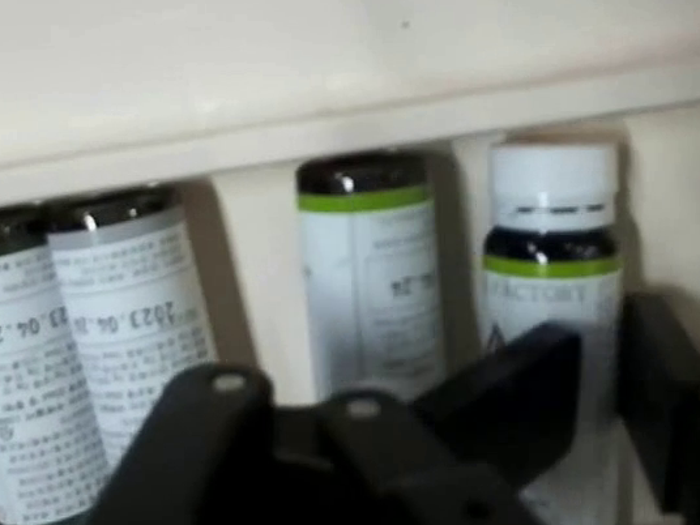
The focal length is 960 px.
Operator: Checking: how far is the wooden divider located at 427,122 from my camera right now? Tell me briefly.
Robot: About 15.6 cm.
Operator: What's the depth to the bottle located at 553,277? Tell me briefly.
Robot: Roughly 15.5 cm from the viewpoint.
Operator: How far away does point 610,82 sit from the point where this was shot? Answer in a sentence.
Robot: Its depth is about 14.9 cm.
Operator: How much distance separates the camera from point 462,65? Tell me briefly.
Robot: Maybe 17.2 cm.
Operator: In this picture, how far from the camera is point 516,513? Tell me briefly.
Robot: About 9.5 cm from the camera.
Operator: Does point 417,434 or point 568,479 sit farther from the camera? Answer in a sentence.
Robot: It's point 568,479.
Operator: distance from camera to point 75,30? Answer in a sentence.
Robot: Its depth is about 18.5 cm.
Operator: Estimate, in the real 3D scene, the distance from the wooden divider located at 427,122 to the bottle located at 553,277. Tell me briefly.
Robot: Estimated: 3.3 cm.
